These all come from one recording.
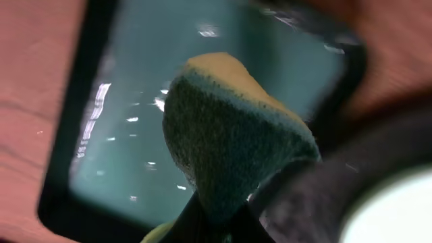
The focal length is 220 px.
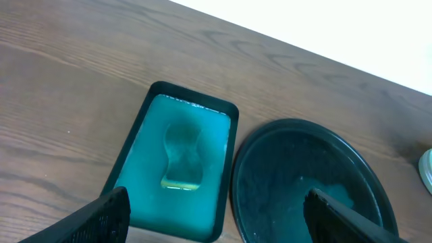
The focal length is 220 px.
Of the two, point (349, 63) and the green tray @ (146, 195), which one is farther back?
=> point (349, 63)
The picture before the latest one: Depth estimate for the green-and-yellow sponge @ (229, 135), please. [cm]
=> 7.5 cm
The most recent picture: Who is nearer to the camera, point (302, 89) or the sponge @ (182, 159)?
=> the sponge @ (182, 159)
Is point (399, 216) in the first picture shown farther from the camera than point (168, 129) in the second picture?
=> nope
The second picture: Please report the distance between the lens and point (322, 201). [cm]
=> 8.1 cm
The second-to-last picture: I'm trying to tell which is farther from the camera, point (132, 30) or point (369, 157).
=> point (369, 157)
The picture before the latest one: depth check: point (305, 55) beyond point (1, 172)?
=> nope
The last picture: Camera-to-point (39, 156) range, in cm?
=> 35.5 cm
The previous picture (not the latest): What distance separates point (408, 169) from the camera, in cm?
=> 20.6 cm
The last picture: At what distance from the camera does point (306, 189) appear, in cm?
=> 45.7 cm
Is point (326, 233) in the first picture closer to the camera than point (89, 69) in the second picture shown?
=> yep
